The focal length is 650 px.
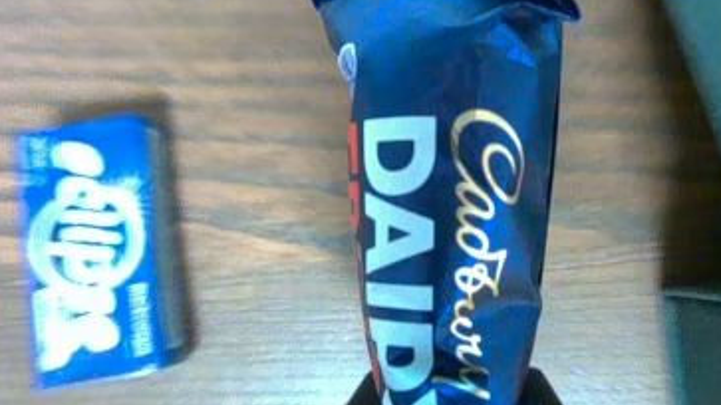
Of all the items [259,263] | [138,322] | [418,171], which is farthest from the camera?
[259,263]

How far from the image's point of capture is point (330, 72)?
22.1cm

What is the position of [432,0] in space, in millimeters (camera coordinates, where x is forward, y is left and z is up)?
(78, -9, 25)

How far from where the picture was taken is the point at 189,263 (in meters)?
0.22

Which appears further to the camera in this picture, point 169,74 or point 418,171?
point 169,74

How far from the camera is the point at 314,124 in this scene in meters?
0.22

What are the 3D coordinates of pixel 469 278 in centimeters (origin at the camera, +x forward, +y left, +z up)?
(7.4, -1.3, -0.9)

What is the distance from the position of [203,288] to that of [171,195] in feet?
0.11

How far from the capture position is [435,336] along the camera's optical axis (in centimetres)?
7.4

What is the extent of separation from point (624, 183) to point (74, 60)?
191 millimetres

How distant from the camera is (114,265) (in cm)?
19.9

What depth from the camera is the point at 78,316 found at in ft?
0.65

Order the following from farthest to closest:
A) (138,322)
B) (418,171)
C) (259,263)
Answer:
(259,263) > (138,322) > (418,171)

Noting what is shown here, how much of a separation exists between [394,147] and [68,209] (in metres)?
0.15

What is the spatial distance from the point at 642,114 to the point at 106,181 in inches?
6.72

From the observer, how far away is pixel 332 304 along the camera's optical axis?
214 millimetres

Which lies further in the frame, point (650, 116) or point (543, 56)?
point (650, 116)

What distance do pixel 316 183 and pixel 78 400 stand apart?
0.10 m

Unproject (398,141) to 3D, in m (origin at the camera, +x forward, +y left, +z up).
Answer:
(0.077, -0.005, 0.007)

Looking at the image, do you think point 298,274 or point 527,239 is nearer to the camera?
point 527,239

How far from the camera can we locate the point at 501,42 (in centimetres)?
7.5

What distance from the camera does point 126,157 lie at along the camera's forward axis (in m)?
0.20

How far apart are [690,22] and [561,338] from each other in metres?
0.10
